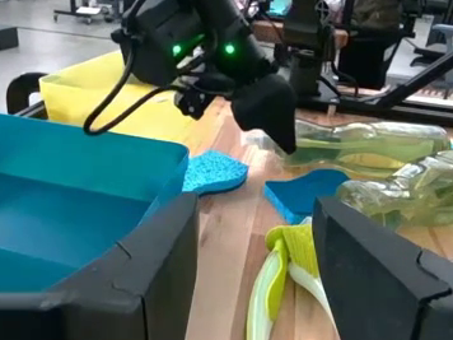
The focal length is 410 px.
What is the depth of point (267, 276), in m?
0.309
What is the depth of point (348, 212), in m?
0.094
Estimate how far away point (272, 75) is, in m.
0.400
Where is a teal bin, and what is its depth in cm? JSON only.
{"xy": [50, 190], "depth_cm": 42.4}
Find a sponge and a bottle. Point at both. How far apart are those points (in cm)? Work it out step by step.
Sponge: pixel (293, 195), depth ≈ 43.5 cm
Bottle: pixel (446, 189), depth ≈ 41.0 cm
Gap in the image plane ≈ 15.0 cm
Depth gap = 43.5 - 41.0 = 2.5 cm
Straight-line distance = √(gap in the image plane² + depth gap²) = √(15.0² + 2.5²) = 15.2 cm
